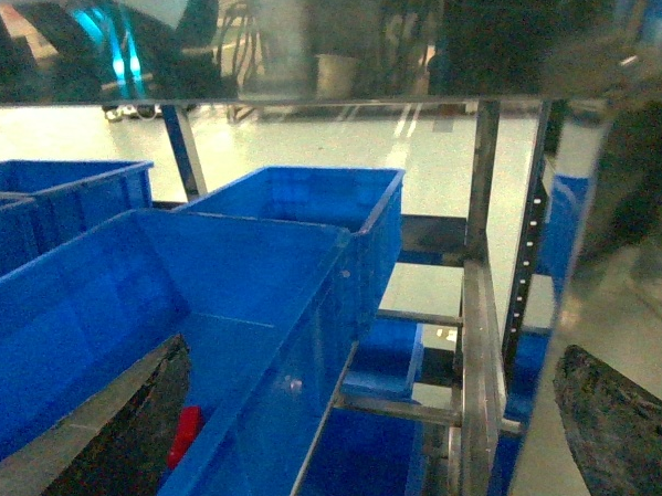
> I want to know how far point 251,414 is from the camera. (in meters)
Somewhere near 0.307 m.
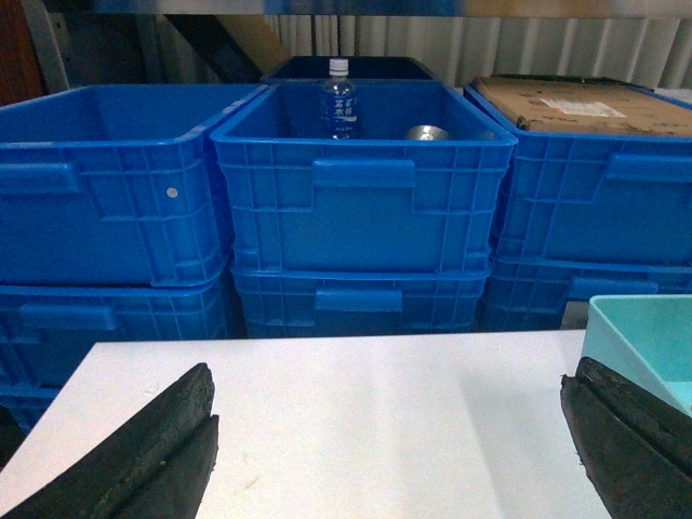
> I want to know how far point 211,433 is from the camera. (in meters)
Somewhere near 0.103 m.
